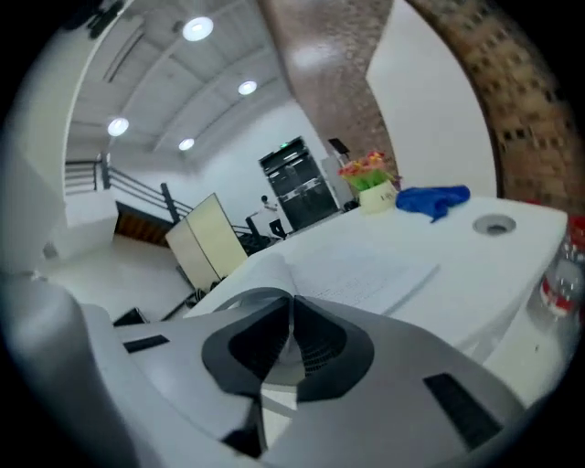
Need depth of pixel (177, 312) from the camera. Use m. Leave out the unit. 2.915
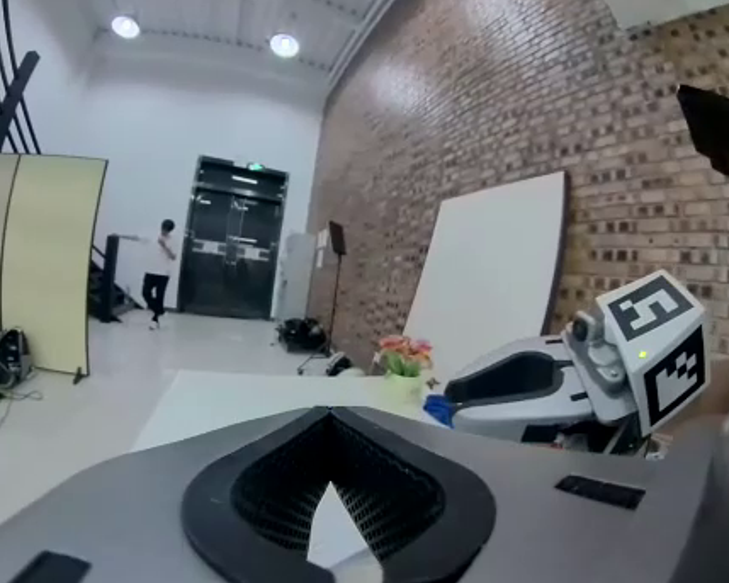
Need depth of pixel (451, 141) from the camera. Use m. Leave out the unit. 1.848
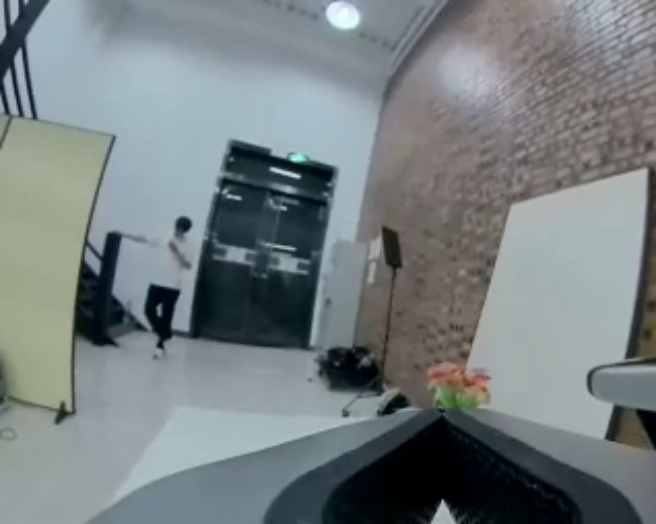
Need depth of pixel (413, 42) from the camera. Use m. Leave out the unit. 4.766
